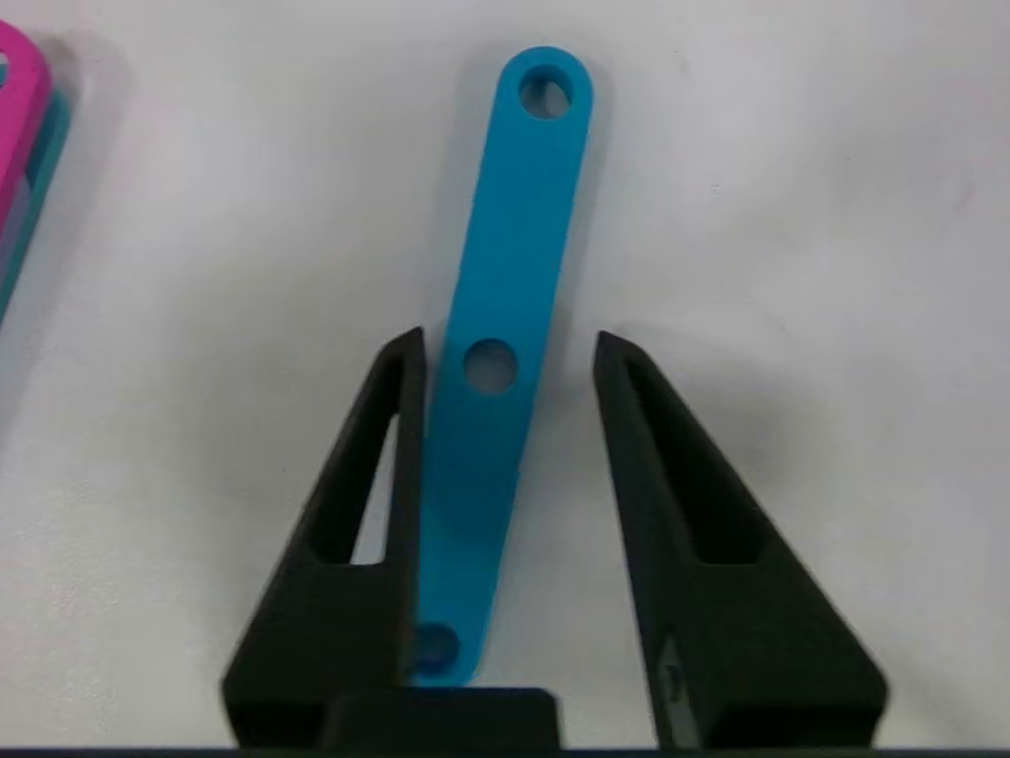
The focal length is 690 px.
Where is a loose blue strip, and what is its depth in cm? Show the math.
Location: (517, 242)
Endpoints: (439, 356), (540, 377)
Apparent span = √((540 - 439)² + (377 - 356)²) = 103 px
Real span ≈ 1.7 cm
Distance = focal length · real span / apparent span = 690 · 1.7 / 103 = 11.4 cm
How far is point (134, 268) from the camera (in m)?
0.110
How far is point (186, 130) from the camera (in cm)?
11.2
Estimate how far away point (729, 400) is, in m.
0.115
